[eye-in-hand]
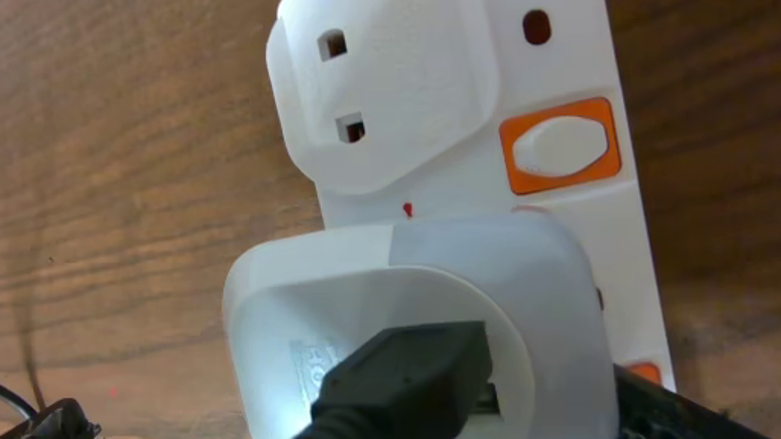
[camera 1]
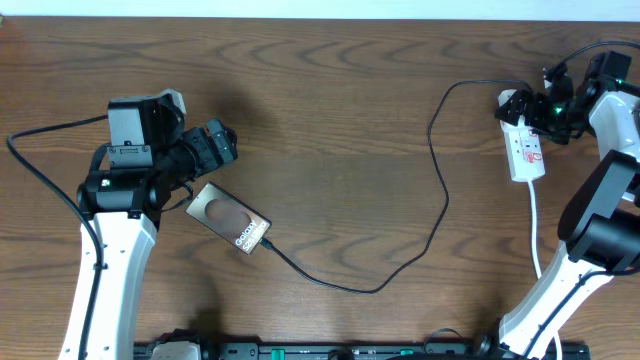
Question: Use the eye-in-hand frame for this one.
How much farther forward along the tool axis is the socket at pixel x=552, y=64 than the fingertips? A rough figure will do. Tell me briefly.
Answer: Looks like 3 cm.

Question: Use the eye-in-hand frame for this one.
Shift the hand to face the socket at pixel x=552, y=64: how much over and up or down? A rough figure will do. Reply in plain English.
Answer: Needs 4 cm right and 6 cm up to point at the socket at pixel x=552, y=64.

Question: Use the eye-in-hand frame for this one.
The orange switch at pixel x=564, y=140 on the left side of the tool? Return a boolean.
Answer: False

